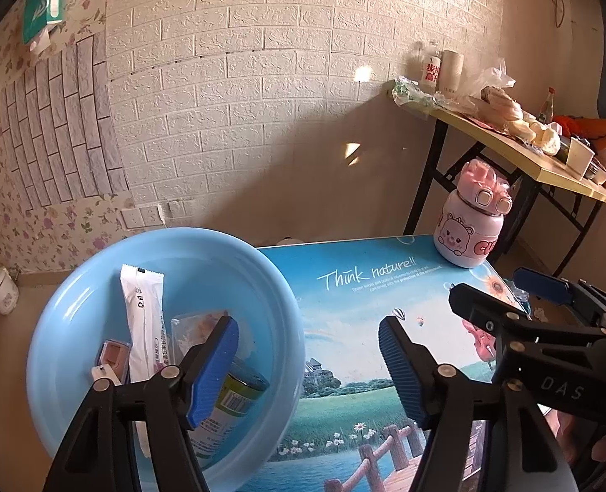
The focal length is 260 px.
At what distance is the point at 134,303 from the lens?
19.2cm

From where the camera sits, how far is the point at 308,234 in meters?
1.017

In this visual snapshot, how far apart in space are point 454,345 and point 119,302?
0.395m

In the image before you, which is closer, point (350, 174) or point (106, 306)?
point (106, 306)

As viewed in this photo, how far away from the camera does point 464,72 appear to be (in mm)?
598

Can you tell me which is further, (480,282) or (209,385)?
(480,282)

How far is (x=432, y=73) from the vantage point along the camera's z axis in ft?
1.953

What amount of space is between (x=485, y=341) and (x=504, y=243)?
15.46 inches

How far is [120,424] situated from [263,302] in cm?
14.8

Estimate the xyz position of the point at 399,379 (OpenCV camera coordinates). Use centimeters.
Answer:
(3.7, 5.1, 8.3)

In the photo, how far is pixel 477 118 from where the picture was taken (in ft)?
1.503

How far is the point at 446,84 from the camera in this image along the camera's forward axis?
2.044 feet

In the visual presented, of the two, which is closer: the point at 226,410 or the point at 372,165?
the point at 226,410

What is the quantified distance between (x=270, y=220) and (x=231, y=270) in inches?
28.57

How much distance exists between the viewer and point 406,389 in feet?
0.247

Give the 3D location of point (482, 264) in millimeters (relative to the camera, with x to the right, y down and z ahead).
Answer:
(305, 30, 359)

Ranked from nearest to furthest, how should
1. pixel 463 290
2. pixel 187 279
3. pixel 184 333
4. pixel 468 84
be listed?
pixel 463 290 < pixel 184 333 < pixel 187 279 < pixel 468 84

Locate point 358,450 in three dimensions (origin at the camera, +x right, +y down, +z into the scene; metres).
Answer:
(0.047, 0.174, 0.164)

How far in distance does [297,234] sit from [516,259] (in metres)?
1.323

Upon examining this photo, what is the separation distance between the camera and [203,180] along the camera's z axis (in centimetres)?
78.8

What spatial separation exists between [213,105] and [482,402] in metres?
0.811

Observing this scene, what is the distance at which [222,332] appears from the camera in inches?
4.04

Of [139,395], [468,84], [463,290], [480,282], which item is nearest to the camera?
[139,395]
